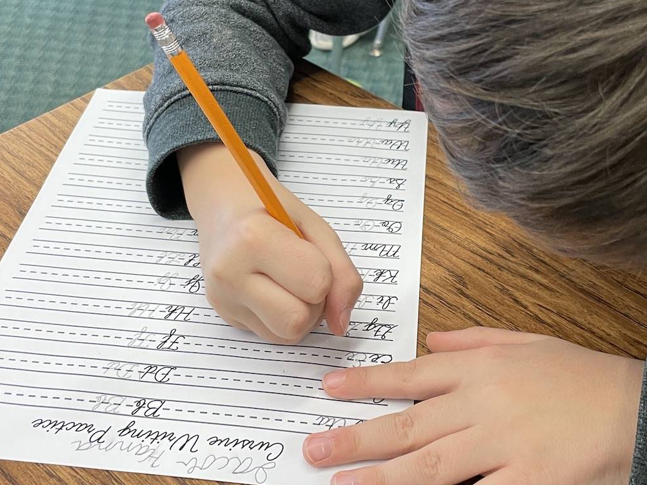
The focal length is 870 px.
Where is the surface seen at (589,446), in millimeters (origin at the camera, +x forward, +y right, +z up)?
(434, 129, -98)

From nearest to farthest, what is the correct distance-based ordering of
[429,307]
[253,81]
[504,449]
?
[504,449]
[429,307]
[253,81]

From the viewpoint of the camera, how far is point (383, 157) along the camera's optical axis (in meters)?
0.63

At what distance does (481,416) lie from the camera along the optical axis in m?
0.45

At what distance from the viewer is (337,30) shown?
2.42 feet

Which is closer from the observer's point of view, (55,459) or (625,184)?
(625,184)

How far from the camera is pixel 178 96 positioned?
0.60 meters

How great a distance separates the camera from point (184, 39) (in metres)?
0.65

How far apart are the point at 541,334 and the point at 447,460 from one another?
109mm

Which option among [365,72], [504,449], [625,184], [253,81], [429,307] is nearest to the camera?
[625,184]

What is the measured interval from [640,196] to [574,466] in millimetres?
144

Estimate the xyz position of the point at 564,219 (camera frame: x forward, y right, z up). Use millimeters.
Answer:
(388, 107, 11)

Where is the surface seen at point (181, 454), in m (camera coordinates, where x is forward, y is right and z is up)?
(0.45, -0.07, -0.11)

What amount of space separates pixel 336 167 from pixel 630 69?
316 millimetres

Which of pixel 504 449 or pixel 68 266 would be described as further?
pixel 68 266

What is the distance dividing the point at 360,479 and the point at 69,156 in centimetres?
33

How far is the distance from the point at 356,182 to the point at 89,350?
22cm

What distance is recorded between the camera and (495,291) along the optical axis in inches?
21.1

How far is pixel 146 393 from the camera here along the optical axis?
478 mm

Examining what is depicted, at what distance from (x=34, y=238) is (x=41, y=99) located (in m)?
1.29

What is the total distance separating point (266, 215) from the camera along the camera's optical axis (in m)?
0.52

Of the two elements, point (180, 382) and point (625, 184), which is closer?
point (625, 184)

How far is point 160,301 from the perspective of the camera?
53 centimetres
